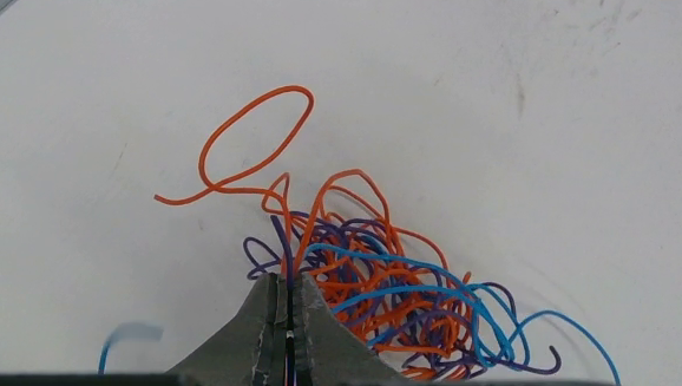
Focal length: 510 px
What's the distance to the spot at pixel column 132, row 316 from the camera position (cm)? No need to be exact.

23

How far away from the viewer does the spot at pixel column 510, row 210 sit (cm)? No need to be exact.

27

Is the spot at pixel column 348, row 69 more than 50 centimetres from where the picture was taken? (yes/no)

No.

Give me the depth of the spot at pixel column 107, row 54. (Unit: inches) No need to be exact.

11

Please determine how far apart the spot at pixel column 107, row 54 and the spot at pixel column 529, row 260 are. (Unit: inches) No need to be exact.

10

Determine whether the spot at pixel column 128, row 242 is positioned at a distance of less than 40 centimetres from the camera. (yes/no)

Yes.

